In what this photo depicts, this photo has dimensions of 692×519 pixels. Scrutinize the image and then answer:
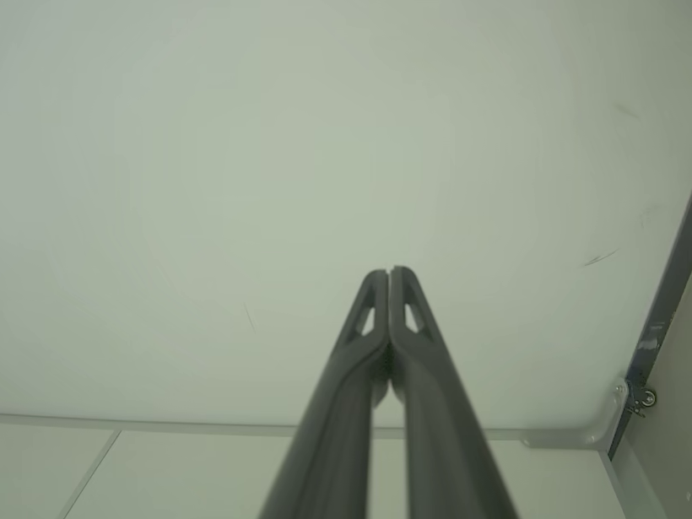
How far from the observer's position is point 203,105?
0.658 m

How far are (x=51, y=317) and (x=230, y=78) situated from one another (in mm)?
690

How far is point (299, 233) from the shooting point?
767mm

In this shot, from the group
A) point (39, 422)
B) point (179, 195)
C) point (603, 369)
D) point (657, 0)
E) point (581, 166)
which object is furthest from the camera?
point (39, 422)

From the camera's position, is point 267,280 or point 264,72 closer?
point 264,72

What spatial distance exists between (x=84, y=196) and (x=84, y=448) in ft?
2.053

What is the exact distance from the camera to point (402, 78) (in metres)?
0.610

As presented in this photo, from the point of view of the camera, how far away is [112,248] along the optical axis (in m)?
0.815

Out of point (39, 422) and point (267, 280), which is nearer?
point (267, 280)

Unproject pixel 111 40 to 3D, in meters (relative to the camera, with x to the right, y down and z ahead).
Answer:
(-0.343, -0.321, 0.618)

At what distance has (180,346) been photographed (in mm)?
940

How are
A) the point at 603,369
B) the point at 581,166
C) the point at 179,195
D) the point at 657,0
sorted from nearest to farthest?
the point at 657,0 < the point at 581,166 < the point at 179,195 < the point at 603,369

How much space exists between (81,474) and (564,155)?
1.172 metres

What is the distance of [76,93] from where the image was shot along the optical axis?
663 mm

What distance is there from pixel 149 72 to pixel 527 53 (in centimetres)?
55.7

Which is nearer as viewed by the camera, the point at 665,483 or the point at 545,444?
the point at 665,483

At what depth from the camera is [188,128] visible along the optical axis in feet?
2.230

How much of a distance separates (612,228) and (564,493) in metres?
0.577

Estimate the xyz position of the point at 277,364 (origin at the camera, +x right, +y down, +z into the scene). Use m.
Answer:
(-0.154, 0.236, 0.944)

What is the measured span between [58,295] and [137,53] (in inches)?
21.74

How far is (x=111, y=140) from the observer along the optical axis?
69.9cm

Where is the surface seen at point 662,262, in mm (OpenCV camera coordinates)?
(576, 5, 717)

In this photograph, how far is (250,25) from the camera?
593 millimetres
